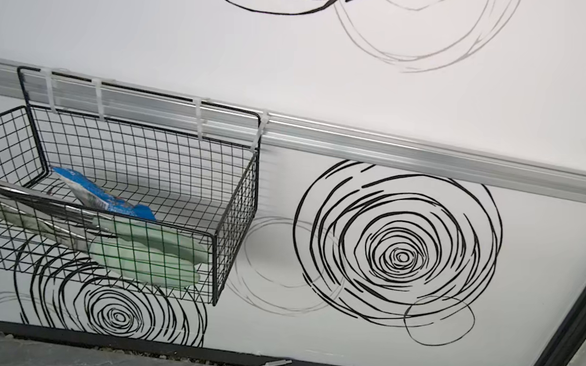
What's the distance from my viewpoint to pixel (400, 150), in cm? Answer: 42.3 centimetres from the camera.
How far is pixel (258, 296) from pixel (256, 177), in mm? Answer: Best guess: 247 millimetres.
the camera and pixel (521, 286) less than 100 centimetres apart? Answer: Yes
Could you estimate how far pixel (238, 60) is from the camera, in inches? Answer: Roughly 17.5 inches.
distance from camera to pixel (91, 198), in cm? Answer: Roughly 41.6 centimetres from the viewpoint.
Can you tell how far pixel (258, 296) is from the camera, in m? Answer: It's roughly 0.631 metres from the lens.
